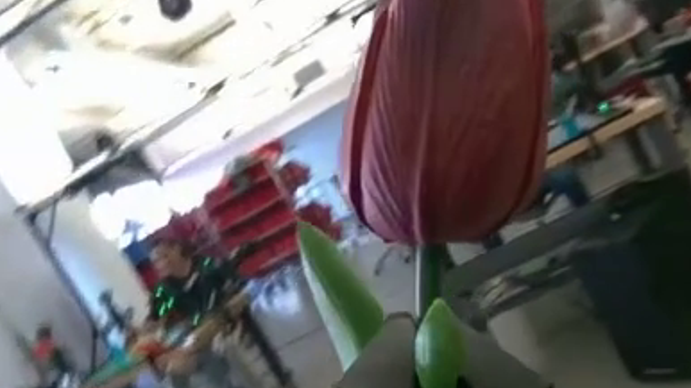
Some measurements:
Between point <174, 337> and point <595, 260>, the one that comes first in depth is point <595, 260>.
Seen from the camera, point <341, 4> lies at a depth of 15.2 feet.
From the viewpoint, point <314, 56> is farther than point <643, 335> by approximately 9.0 feet.
